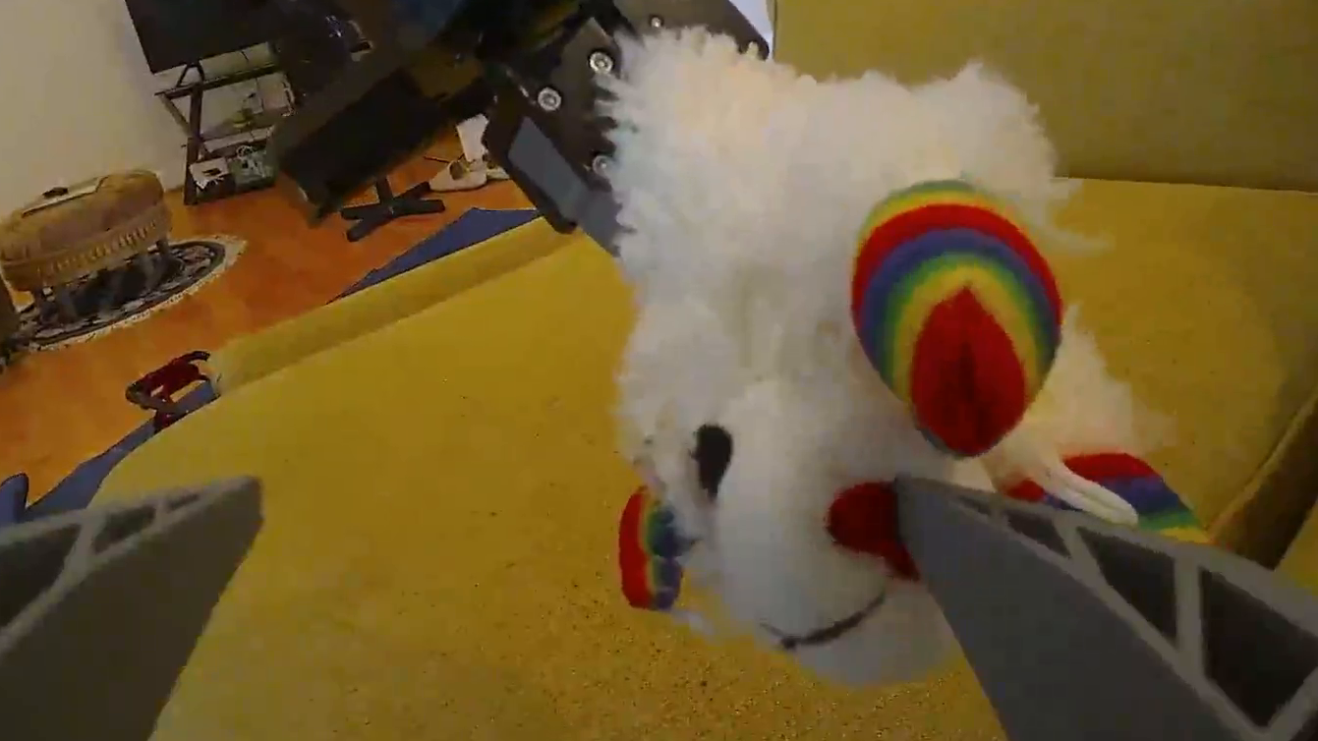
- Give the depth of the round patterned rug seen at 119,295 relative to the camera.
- Approximately 3431 mm
